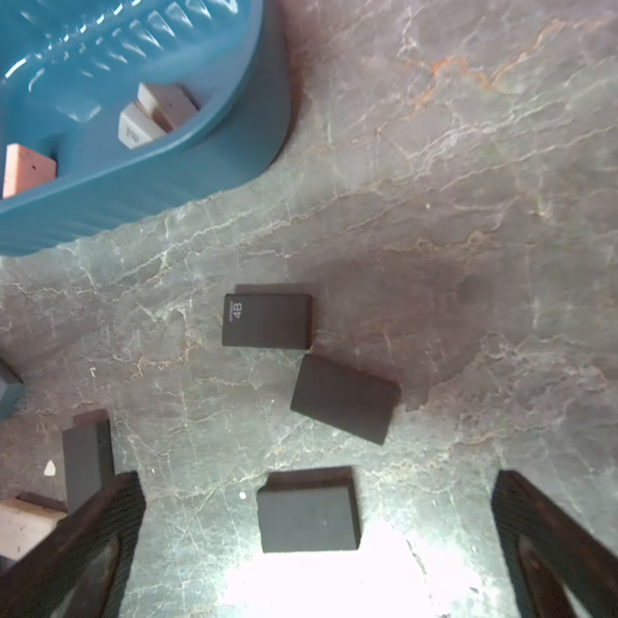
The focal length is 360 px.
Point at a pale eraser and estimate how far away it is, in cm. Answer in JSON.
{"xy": [30, 171], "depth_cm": 22.0}
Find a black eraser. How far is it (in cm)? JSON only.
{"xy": [306, 512], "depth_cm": 15.8}
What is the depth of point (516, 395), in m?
0.149
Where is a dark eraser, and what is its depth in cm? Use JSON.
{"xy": [264, 319], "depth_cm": 17.6}
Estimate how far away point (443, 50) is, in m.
0.177
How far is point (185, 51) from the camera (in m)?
0.220
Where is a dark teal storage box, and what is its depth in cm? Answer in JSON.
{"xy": [1, 62], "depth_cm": 25.0}
